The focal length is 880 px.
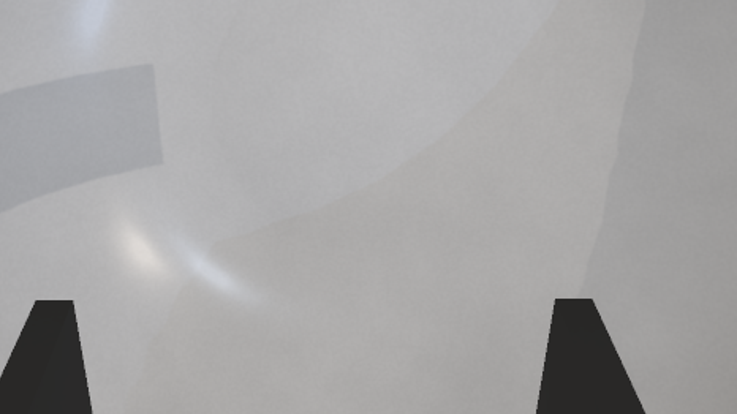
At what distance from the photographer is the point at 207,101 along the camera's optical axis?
169 millimetres

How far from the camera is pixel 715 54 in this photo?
6.19 inches

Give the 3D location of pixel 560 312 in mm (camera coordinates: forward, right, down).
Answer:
(102, 22, 12)

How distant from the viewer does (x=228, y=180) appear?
0.584 feet

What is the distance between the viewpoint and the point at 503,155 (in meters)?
0.176

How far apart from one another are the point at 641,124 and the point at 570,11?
26 mm

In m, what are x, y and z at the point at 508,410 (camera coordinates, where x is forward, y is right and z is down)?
(0.188, 0.029, 0.043)

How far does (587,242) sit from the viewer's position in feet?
0.598

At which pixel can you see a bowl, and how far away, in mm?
[348,187], 179 mm

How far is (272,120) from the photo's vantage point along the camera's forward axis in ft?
0.563

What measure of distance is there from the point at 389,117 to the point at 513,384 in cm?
6.3

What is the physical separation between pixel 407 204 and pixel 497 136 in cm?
2.3

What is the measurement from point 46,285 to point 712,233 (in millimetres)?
127

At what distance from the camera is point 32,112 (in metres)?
0.156

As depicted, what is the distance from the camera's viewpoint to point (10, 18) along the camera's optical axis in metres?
0.143
